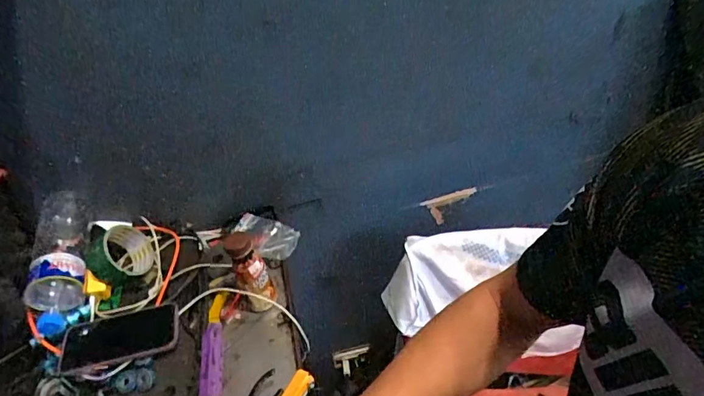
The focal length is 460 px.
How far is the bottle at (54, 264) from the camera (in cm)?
72.8
